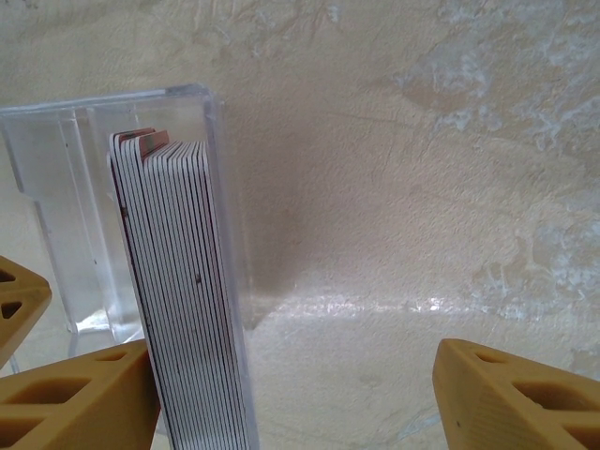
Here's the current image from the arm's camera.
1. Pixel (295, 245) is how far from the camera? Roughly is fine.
15 cm
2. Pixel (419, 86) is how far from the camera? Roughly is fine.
13 cm
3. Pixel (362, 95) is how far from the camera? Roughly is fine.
13 cm
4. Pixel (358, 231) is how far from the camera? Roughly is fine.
15 cm
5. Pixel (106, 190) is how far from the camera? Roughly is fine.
16 cm
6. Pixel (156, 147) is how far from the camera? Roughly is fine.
8 cm
